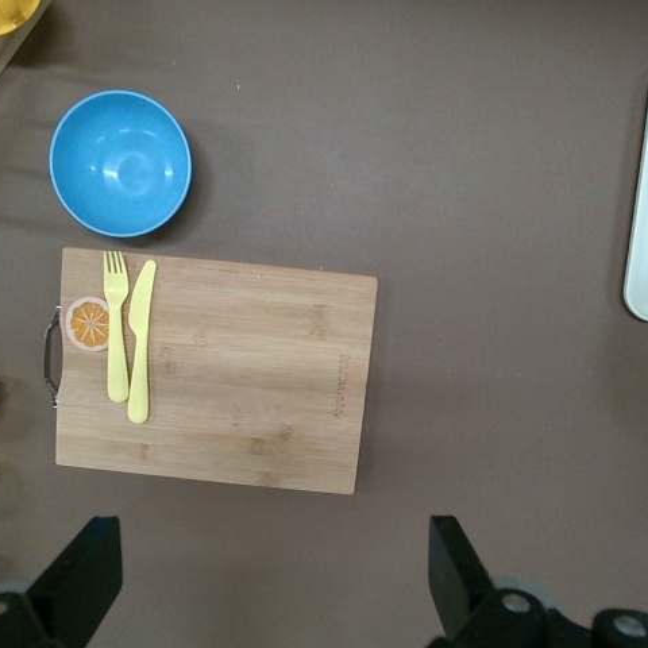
(1) Getting the orange @ <87, 317> to the wooden cutting board @ <261, 347> means moving it which way on screen, right or left?
Solution: Right
(2) Is the orange @ <87, 317> narrower than a width of 4 inches? Reply YES or NO.
Solution: YES
